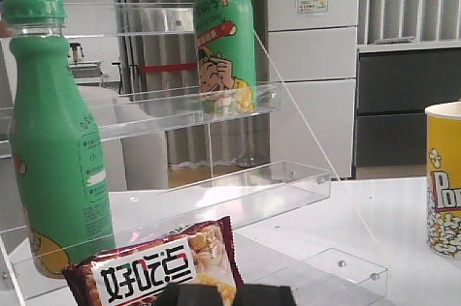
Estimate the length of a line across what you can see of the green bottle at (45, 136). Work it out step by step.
True span ~ 6.2 cm
Endpoints: (10, 143), (97, 127)
Apparent span = sqrt((97 - 10)**2 + (143 - 127)**2) = 88 px
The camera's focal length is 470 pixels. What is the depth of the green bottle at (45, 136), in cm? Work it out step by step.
Depth = focal length * true span / apparent span = 470 * 6.2 / 88 = 33.1 cm
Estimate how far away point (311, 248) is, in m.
0.642
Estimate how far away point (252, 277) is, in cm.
57.5
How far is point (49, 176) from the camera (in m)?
0.348
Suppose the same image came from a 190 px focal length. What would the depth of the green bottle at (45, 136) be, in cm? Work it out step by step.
Depth = focal length * true span / apparent span = 190 * 6.2 / 88 = 13.4 cm
